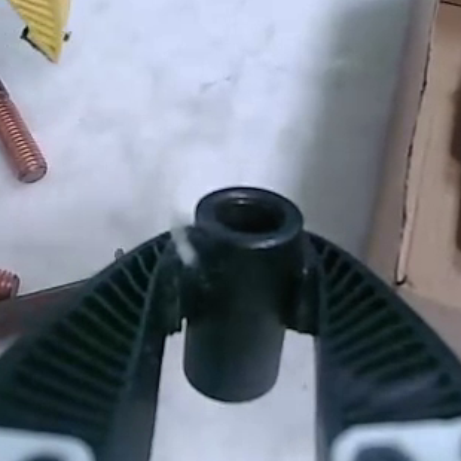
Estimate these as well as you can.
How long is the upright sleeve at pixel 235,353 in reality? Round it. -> 4 centimeters
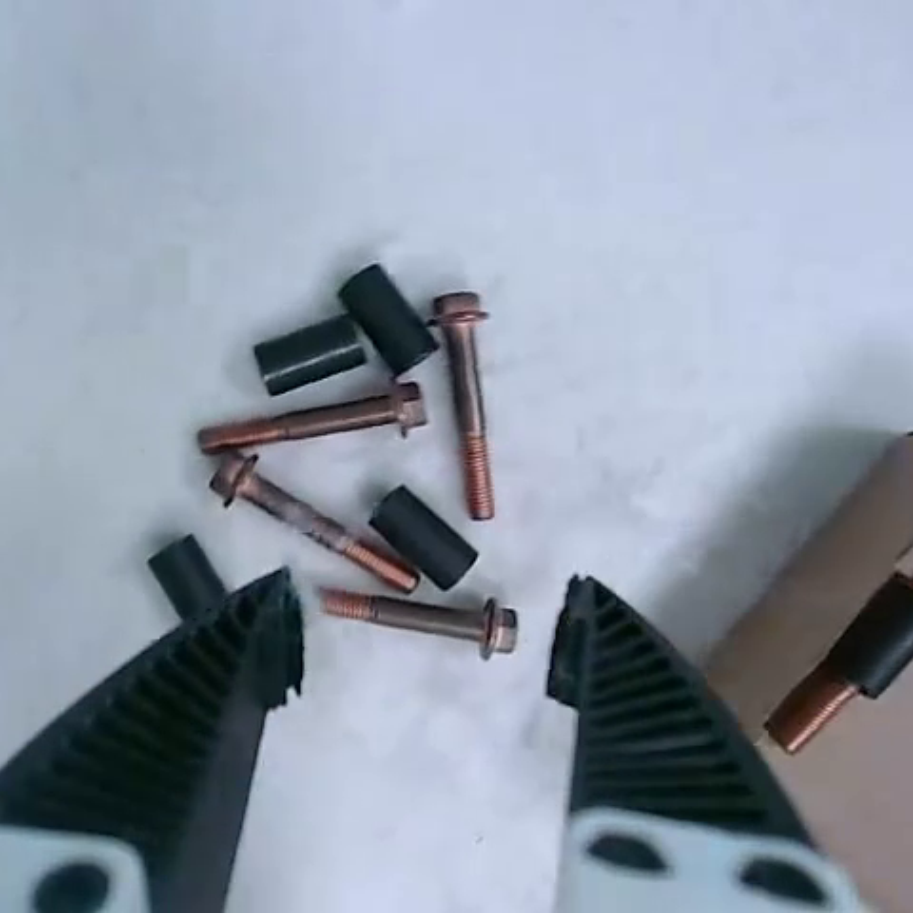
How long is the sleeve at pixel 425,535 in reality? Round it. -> 3 centimeters
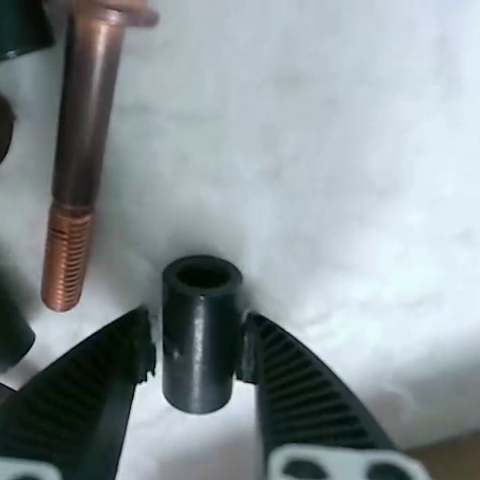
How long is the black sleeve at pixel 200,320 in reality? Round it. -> 4 centimeters
